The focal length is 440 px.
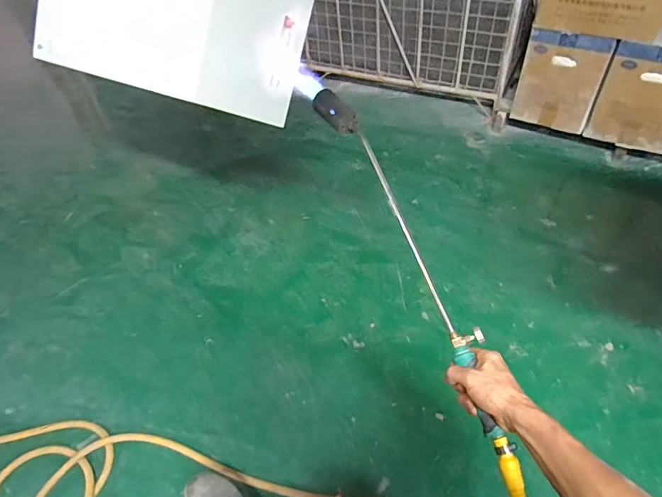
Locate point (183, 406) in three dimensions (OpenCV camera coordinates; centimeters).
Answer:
(-41.4, 44.5, 123.3)

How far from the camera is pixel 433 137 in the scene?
193.2cm

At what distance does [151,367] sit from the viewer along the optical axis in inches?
52.21

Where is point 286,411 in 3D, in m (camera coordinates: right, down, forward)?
(-0.120, 0.443, 1.194)

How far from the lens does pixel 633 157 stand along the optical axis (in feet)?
5.48

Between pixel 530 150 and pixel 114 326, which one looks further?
pixel 530 150

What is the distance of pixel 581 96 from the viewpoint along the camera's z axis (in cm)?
163.4

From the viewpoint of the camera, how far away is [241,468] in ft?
3.62

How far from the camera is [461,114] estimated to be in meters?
2.08

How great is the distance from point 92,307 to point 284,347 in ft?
2.29

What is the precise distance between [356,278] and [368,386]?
0.38 m

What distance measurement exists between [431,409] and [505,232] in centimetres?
72.1

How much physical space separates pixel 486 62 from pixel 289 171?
0.96m

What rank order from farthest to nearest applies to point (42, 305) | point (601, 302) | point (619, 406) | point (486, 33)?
point (486, 33), point (42, 305), point (601, 302), point (619, 406)

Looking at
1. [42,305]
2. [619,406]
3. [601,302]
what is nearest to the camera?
[619,406]

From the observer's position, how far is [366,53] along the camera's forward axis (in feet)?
6.81

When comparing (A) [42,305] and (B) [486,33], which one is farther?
(B) [486,33]

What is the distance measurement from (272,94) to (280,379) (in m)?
0.78

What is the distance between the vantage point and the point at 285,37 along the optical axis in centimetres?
97.9

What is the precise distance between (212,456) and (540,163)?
164.1 cm

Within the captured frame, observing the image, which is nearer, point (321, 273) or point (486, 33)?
point (321, 273)

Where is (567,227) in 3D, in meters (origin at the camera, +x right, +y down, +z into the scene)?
(0.845, -0.075, 1.568)

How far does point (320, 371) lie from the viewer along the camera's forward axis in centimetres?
127.2
